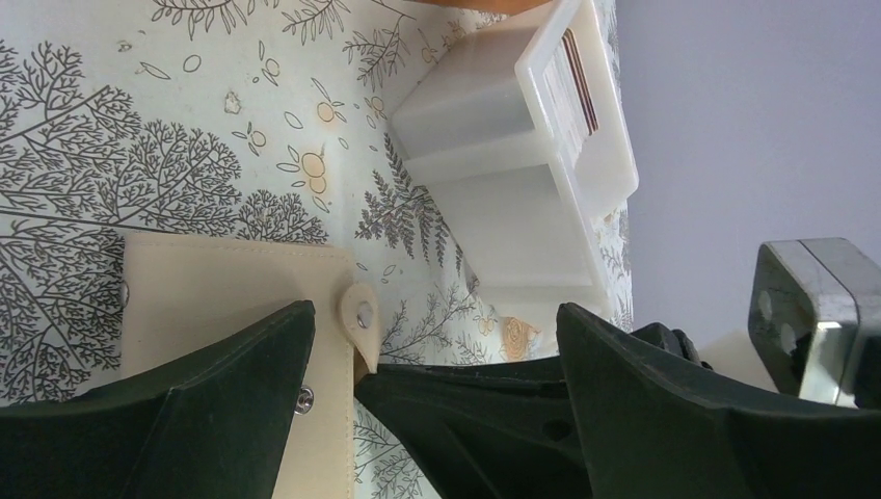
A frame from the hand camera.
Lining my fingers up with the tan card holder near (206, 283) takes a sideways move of 2.6 inches to the left.
